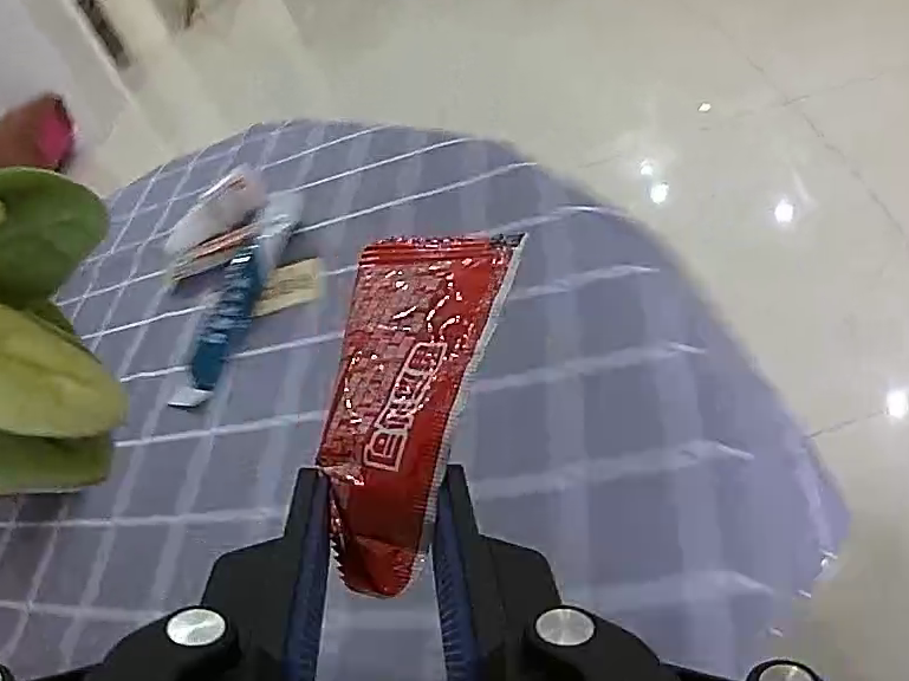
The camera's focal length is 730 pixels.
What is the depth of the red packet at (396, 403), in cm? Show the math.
Real span ≈ 2.2 cm
Edge pixels: (333, 388), (453, 418)
Apparent span = √((453 − 333)² + (418 − 388)²) = 124 px
Depth = focal length × real span / apparent span = 730 × 2.2 / 124 = 13.0 cm
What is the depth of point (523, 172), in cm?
28.9
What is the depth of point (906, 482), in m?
0.72
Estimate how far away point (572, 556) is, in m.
0.16
